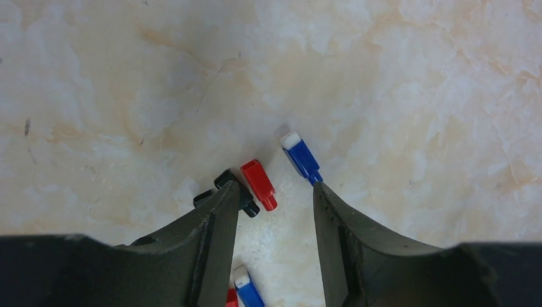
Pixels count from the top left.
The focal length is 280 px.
How far forward, along the gripper's axis, is the red cap seen at 259,184 from the tips of the jaws in cm?
1.6
How far does the blue cap seen at 300,157 sit from the gripper fingertips in cm?
3.9
My fingers vs the red cap seen at 259,184: how far apart, left to right in cm? Count left as positive.
1.0
